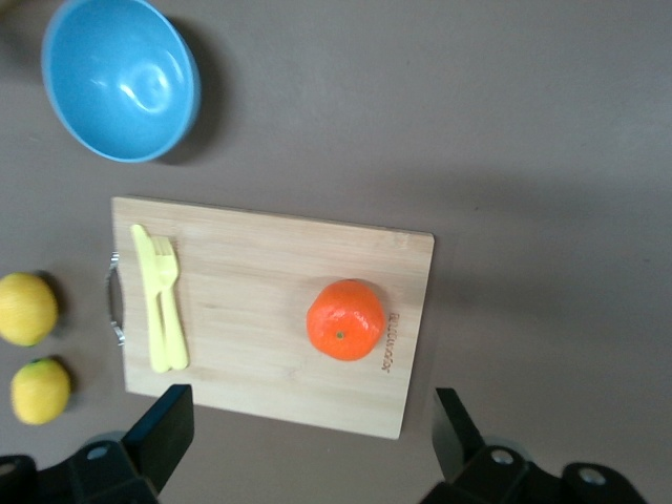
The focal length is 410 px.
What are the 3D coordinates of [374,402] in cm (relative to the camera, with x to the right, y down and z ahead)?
(3.9, 16.2, 44.9)

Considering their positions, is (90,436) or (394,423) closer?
(394,423)

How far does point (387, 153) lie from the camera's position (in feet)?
1.25

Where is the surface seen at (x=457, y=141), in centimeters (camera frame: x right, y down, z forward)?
(10.8, -10.6, 37.2)

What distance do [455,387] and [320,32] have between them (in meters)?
0.38

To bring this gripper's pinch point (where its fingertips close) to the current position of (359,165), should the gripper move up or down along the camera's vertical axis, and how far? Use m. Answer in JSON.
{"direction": "up", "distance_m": 0.149}

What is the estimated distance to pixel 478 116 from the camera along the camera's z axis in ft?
1.19

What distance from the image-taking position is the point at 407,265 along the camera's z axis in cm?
39.8

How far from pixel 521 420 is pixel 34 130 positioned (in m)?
0.60

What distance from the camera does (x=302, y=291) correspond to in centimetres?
42.0

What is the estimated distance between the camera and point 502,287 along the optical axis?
1.330 feet

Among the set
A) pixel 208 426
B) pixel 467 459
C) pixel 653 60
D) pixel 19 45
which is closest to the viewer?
pixel 467 459

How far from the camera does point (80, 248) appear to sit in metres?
0.45

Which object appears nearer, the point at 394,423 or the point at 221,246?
the point at 221,246

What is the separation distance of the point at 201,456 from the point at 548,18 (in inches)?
23.61

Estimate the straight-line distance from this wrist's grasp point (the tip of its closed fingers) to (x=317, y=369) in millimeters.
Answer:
288

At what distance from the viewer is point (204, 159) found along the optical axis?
1.327ft

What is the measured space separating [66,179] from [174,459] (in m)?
0.41

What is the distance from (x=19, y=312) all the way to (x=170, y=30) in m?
0.34

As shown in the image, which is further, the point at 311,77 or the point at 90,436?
the point at 90,436

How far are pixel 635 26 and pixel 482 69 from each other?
122mm

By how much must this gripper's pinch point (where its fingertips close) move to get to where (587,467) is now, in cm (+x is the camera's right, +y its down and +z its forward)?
(7.1, -1.0, -6.5)

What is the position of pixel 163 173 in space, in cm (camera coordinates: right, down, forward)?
(-18.0, -8.5, 41.4)

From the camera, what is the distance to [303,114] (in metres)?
0.38

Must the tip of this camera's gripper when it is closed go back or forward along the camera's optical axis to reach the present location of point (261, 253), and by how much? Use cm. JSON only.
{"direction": "forward", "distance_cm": 24.8}

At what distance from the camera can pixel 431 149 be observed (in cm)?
37.6

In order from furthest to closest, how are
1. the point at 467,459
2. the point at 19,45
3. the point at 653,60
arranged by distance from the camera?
the point at 19,45
the point at 653,60
the point at 467,459
